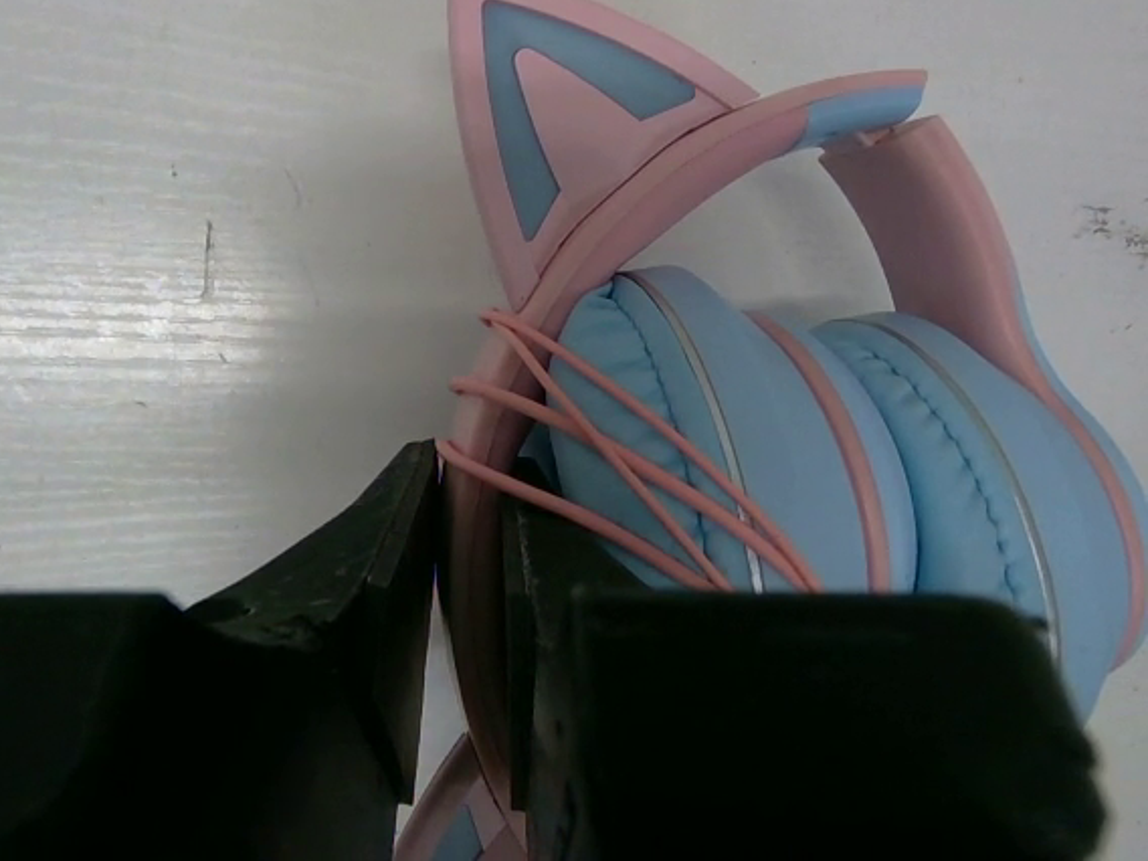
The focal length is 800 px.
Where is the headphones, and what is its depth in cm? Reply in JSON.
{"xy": [908, 447], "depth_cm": 12.7}
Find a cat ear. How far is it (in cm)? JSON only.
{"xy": [570, 91], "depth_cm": 12.8}
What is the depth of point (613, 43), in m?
0.129
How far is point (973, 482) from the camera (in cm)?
12.4
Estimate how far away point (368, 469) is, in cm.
18.4
